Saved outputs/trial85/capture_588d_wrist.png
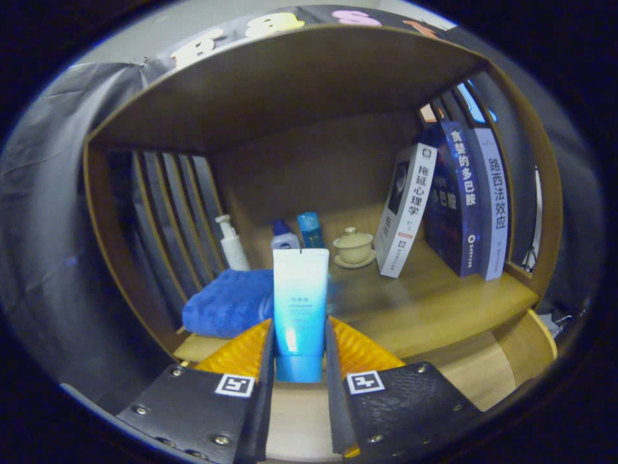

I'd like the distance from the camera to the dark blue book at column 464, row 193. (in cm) 23.1 centimeters
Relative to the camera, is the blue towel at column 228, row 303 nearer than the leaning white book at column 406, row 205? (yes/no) Yes
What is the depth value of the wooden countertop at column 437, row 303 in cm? 23.2 centimeters
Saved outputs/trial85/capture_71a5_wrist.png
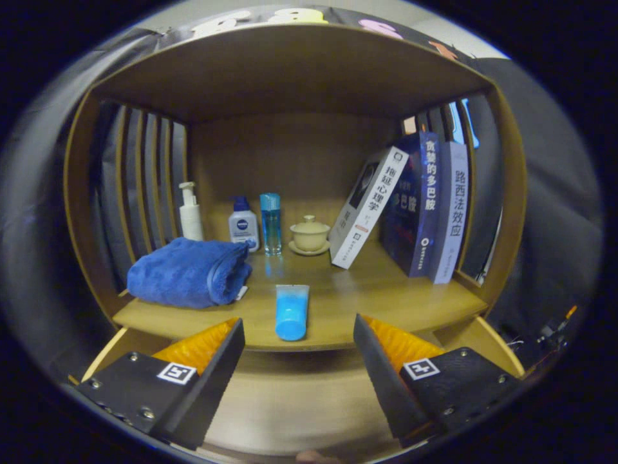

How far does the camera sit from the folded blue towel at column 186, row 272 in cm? 22.3 centimeters
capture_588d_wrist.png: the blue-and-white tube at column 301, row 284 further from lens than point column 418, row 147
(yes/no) No
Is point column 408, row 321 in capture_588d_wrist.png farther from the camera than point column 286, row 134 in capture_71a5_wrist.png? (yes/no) No
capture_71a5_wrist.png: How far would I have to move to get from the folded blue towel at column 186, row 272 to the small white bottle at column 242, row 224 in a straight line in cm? 21.0 centimeters
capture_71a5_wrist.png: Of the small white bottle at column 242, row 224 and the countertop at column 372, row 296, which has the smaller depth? The countertop
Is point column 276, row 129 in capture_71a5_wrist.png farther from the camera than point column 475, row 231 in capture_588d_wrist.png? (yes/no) Yes
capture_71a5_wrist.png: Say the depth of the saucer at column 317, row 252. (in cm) 41.3 centimeters
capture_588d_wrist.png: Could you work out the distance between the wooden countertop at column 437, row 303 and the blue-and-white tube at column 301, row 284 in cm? 22.3 centimeters
